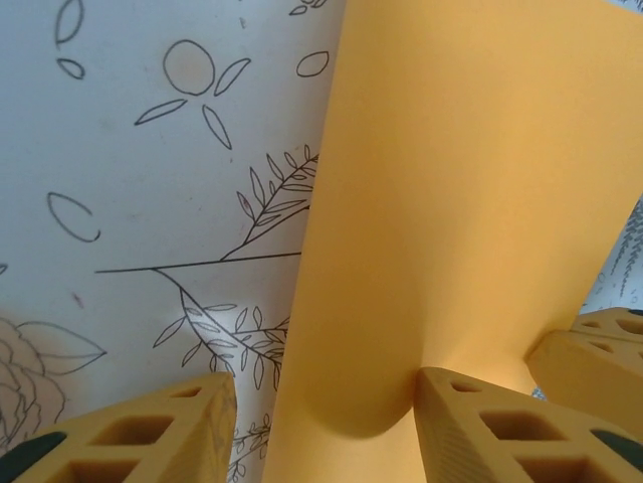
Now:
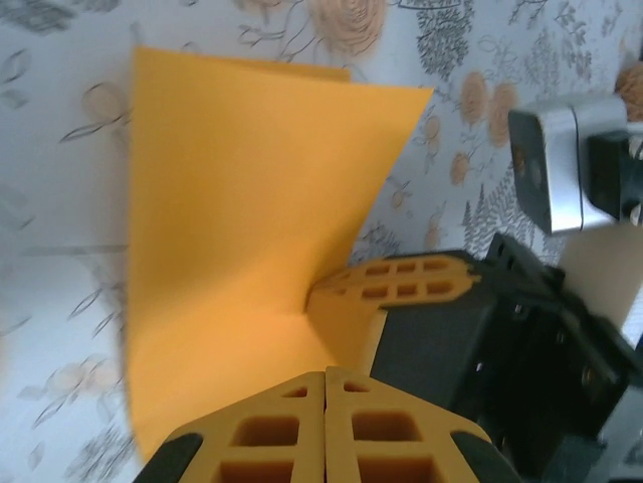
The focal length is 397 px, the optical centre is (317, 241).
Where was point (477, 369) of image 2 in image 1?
out of view
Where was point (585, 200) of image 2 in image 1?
out of view
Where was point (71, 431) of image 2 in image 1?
hidden
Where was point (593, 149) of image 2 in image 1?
out of view
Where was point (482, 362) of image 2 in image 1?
out of view
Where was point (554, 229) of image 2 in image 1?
out of view
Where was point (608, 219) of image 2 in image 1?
out of view
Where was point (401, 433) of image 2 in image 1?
on the gripper
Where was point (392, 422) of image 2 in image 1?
on the gripper
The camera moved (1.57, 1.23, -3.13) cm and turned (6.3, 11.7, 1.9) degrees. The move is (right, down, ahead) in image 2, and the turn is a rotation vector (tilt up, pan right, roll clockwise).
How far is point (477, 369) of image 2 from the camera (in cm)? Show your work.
Same point in image 1: out of view, so can't triangulate
Estimated depth ≈ 14.0 cm
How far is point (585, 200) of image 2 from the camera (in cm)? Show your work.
Same point in image 1: out of view, so can't triangulate
Estimated depth ≈ 12.1 cm
